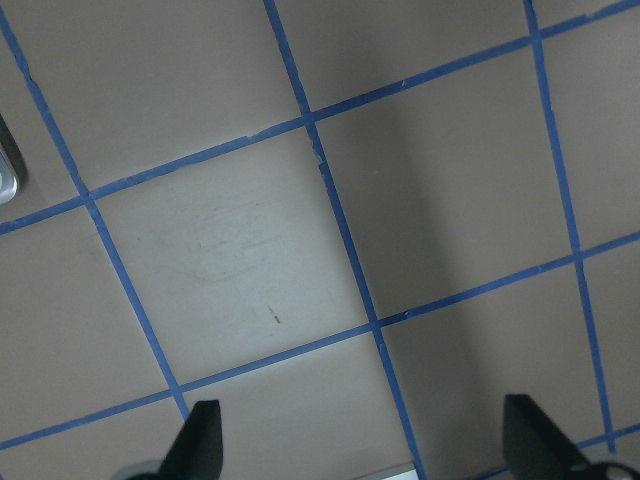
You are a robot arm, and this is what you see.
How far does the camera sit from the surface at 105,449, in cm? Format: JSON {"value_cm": 50.5}
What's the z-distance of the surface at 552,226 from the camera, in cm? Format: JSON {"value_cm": 49.1}
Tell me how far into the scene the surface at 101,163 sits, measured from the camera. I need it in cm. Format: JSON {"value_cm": 46.6}
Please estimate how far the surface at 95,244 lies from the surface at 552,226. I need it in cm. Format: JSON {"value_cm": 48.3}
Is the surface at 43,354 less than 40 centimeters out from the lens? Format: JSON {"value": false}
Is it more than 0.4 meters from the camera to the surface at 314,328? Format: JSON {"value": true}
